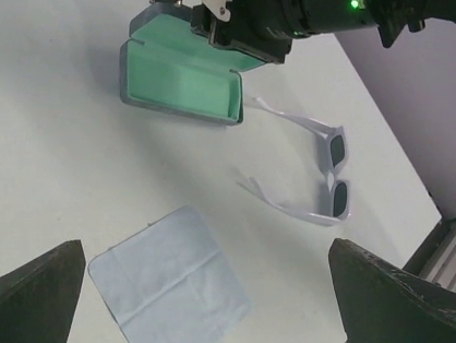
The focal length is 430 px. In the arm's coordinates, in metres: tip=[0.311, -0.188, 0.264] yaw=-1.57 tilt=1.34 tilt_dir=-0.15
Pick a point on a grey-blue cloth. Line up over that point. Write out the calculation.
Grey-blue cloth: at (174, 294)
Where the gripper would land: (44, 321)
Gap right in the image: about 0.120 m
Gap up in the image: about 0.033 m
Image right, in the arm's axes = (cos(yaw), sin(yaw)) = (cos(-1.57), sin(-1.57)) = (0.001, -1.000)
Image up, in the arm's axes = (-sin(yaw), cos(yaw)) = (1.000, 0.001)
Move = gap right * image right + gap up * image up = 0.120 * (0.001, -1.000) + 0.033 * (1.000, 0.001) = (0.033, -0.120) m
New position = tip + move = (0.311, -0.188) + (0.033, -0.120) = (0.344, -0.308) m
Length of the move = sqrt(0.033^2 + (-0.120)^2) = 0.124 m
Lined up before moving (within 0.02 m)? 0.124 >= 0.02, so no
